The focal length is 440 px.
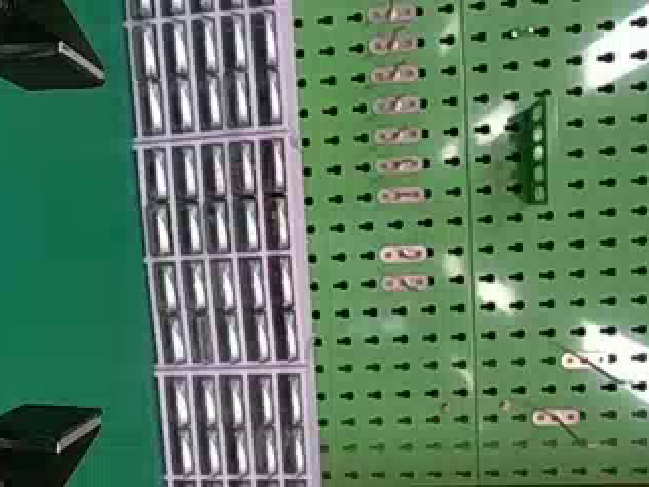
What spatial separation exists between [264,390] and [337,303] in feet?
0.686

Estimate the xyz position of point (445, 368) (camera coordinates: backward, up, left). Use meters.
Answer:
(-0.765, -0.218, -0.209)

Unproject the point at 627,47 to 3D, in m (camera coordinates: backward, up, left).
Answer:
(-0.707, 0.313, -0.484)

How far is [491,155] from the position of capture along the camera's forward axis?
73.4cm

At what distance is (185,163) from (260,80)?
0.509ft

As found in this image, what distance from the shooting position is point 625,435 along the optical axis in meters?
0.753

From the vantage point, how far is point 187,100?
607 millimetres

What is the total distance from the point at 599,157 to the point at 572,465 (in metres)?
0.531

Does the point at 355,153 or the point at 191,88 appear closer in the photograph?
the point at 191,88

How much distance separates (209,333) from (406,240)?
0.357 m

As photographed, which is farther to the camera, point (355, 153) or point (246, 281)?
point (355, 153)

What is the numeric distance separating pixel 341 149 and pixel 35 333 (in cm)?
52.1

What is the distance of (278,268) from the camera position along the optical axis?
0.615m

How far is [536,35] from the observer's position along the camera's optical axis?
0.715 metres

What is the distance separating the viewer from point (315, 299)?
0.771 m

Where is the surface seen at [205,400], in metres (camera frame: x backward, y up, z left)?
(-0.631, -0.230, 0.174)

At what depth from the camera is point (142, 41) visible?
0.599m

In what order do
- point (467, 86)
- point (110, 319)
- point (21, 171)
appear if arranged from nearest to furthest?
point (21, 171), point (110, 319), point (467, 86)

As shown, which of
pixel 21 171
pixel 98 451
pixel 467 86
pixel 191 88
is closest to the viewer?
pixel 21 171

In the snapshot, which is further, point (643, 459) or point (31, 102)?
point (643, 459)

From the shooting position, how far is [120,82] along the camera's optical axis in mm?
594

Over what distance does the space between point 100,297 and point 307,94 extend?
0.459m

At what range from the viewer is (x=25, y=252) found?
1.316 ft
